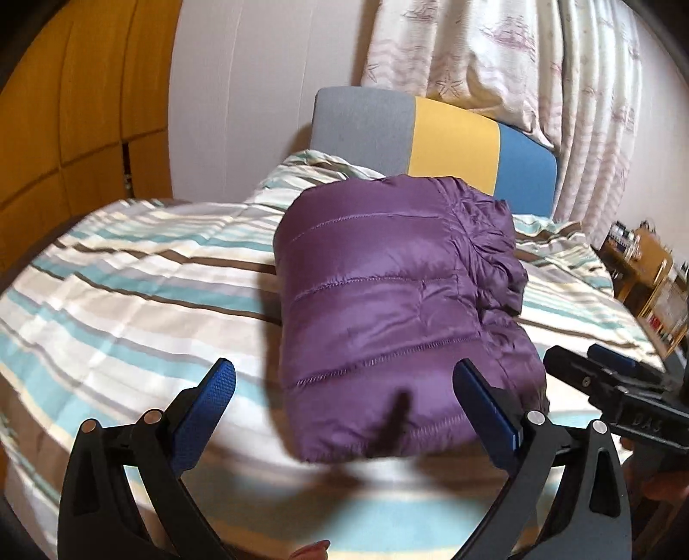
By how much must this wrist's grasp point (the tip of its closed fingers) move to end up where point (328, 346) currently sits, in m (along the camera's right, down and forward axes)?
(-0.009, -0.002, 0.017)

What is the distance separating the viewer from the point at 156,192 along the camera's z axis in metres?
1.229

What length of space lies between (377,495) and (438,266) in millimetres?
172

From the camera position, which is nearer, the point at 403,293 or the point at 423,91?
the point at 403,293

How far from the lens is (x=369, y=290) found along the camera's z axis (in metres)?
0.165

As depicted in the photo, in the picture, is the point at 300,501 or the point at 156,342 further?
the point at 156,342

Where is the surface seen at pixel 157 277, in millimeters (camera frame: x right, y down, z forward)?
(-236, -14, 275)

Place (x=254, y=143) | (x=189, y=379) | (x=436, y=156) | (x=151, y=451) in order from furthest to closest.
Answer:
1. (x=254, y=143)
2. (x=436, y=156)
3. (x=189, y=379)
4. (x=151, y=451)

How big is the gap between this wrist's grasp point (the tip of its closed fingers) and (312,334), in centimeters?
3.0

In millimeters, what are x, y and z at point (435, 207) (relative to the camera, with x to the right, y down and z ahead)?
(81, -73, 222)

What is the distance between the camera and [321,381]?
5.54 inches

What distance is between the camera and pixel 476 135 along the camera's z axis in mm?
855

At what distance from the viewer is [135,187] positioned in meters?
1.032

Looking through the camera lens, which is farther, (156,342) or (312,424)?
(156,342)

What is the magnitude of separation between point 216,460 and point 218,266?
0.766ft

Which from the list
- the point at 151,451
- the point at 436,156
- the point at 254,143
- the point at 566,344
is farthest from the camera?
the point at 254,143

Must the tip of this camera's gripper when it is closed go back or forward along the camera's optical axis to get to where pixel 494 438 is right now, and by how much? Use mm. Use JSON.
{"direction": "back", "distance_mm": 62}

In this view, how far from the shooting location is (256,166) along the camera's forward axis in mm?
1283

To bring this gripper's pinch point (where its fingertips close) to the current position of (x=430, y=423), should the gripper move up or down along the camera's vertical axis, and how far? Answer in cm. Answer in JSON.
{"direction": "down", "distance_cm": 4.1}

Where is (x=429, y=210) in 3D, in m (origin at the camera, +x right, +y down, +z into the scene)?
(0.072, -0.067, 0.216)

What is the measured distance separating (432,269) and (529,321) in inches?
9.85

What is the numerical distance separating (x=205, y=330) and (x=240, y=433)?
107mm

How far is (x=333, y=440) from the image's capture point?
0.129 metres

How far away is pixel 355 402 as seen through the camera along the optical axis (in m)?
0.134

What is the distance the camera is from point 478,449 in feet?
0.561

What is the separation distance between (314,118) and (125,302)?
0.935 m

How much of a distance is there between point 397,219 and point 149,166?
5.230 ft
